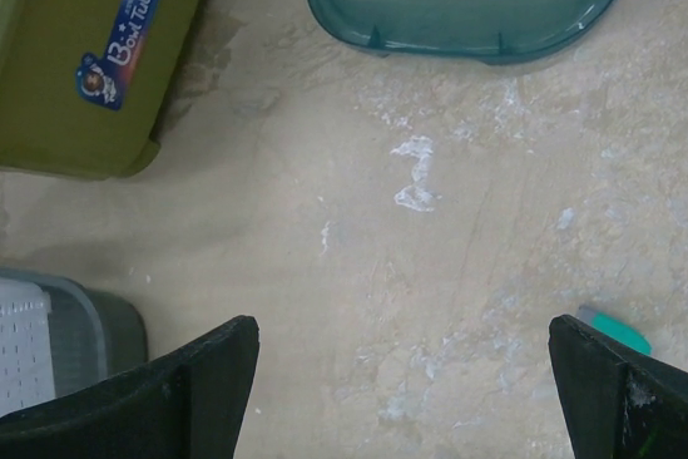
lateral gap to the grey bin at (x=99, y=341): Left: 25 centimetres
